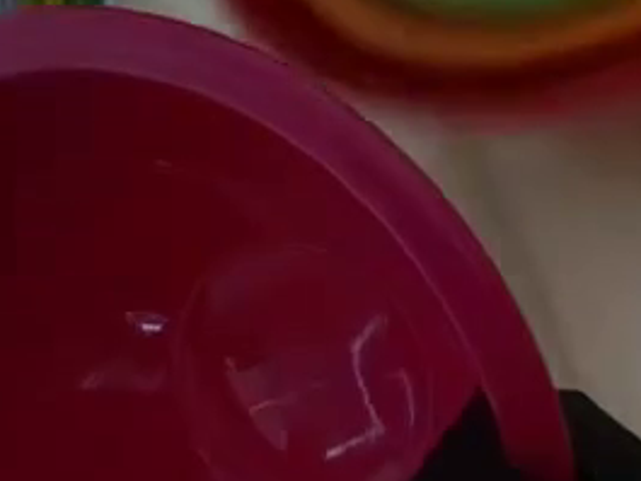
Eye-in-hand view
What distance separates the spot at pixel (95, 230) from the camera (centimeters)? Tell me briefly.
14.4 centimetres or so.
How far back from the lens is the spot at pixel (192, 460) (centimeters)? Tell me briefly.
15.1 centimetres or so.
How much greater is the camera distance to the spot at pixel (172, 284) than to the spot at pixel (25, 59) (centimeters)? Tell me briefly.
3.3 centimetres behind.
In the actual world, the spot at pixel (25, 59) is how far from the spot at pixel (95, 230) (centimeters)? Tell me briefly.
About 3.7 centimetres, straight-line.
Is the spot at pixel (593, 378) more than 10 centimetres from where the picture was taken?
Yes
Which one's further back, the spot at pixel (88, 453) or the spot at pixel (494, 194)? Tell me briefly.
The spot at pixel (494, 194), I'd say.
